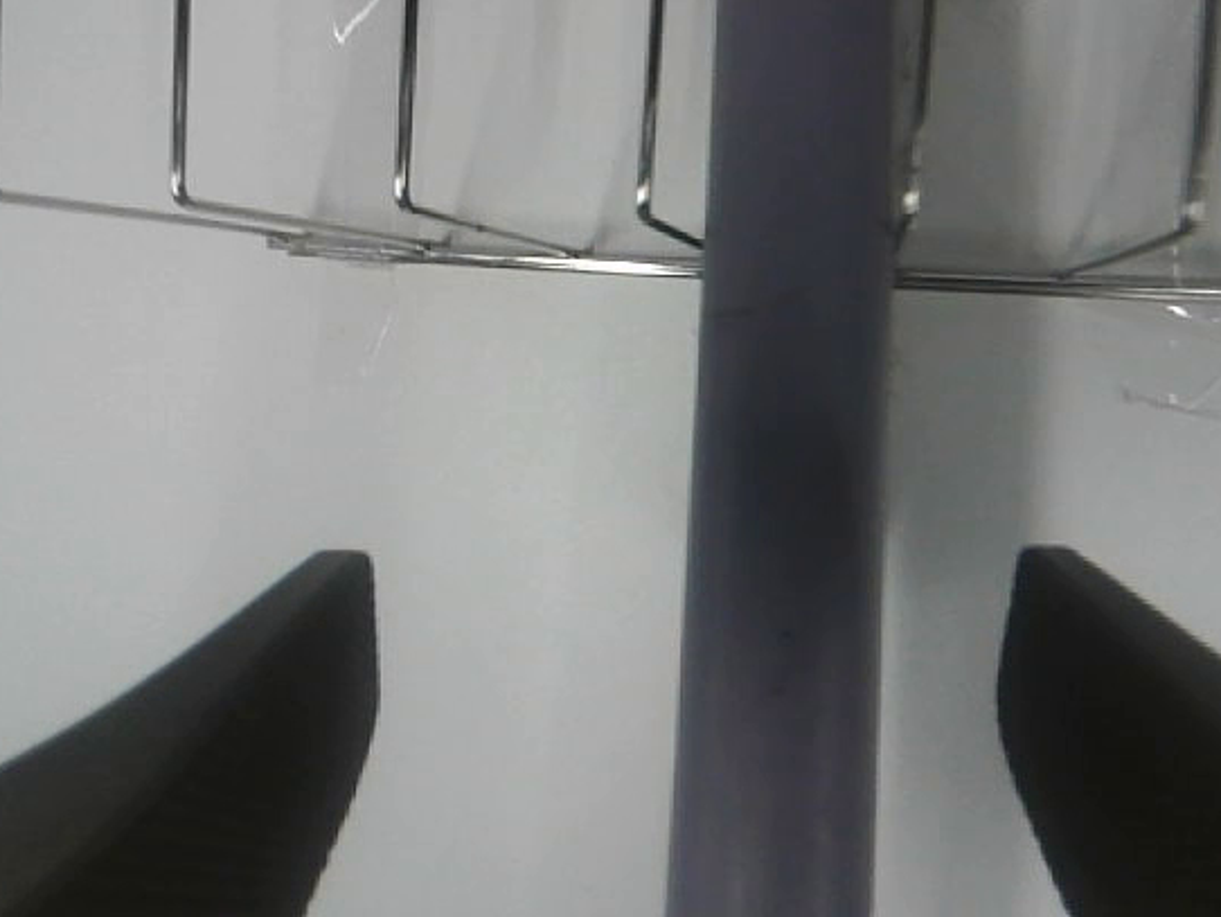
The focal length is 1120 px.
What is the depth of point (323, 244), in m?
0.28
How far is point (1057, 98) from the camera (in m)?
0.26
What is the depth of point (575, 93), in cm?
27.3
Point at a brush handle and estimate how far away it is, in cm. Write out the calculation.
Position in the image: (796, 399)
Endpoints: (699, 373), (884, 379)
Size in the image = √((884 − 699)² + (379 − 373)²) = 185 px
Physical size ≈ 2.8 cm
Depth = focal length × physical size ÷ size in the image = 1120 × 2.8 ÷ 185 = 17.0 cm
